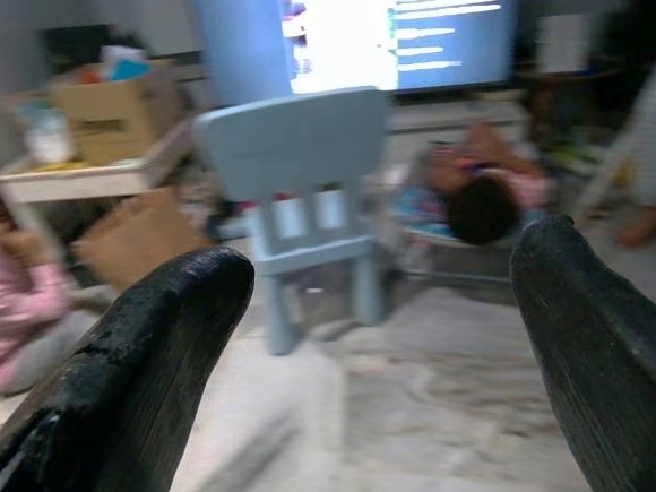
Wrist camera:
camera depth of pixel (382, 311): 118.6 cm
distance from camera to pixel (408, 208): 114.6 cm
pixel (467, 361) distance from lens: 105.6 cm
